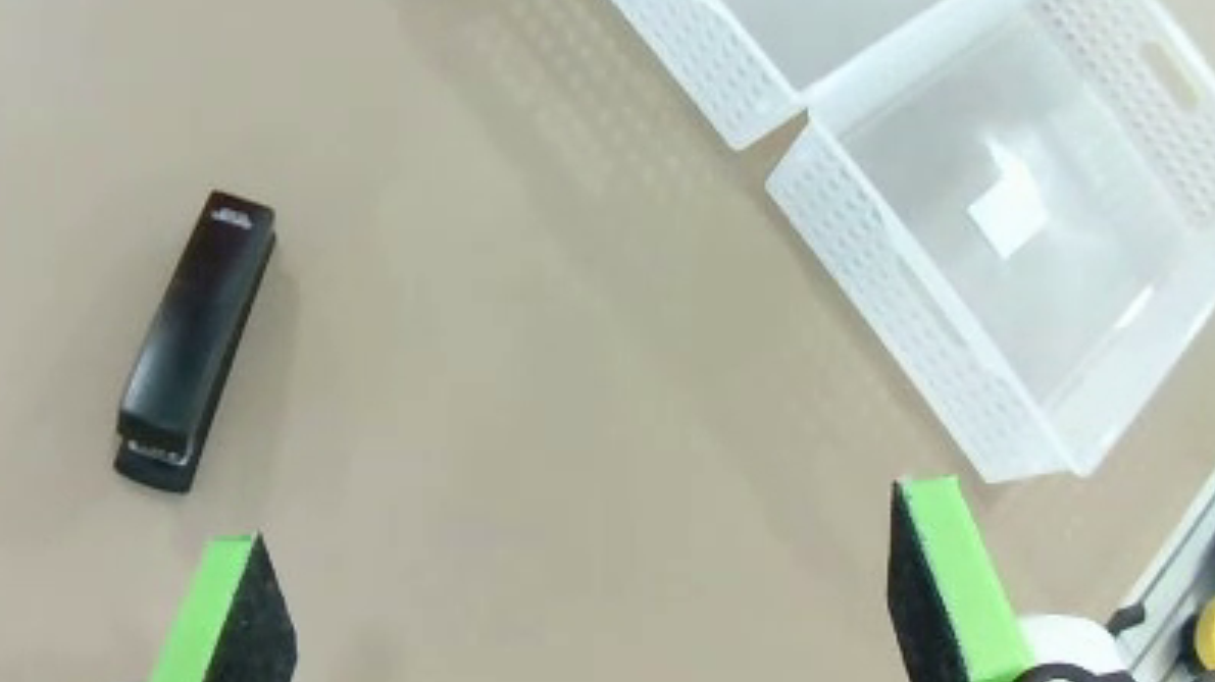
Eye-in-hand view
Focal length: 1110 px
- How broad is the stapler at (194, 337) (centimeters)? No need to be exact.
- 3 centimeters
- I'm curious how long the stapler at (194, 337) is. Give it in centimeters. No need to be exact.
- 12 centimeters
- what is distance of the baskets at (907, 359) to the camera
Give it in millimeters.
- 520 millimeters
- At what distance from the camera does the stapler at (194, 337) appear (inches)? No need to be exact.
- 16 inches
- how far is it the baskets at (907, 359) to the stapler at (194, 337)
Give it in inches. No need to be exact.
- 13 inches
